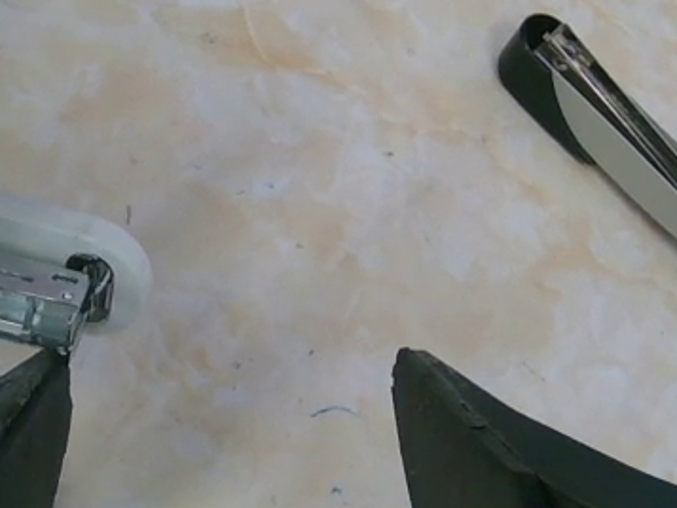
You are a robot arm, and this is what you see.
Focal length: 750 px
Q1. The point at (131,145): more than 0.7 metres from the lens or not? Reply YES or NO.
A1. NO

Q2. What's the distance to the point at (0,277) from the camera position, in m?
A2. 0.134 metres

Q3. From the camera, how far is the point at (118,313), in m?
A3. 0.148 metres

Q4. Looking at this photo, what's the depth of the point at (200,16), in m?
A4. 0.298 metres

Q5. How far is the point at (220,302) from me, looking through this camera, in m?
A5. 0.268 metres

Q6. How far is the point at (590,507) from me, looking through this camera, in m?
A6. 0.074 metres

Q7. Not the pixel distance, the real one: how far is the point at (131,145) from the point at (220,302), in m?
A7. 0.068 metres

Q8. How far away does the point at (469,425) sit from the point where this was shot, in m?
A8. 0.103 metres

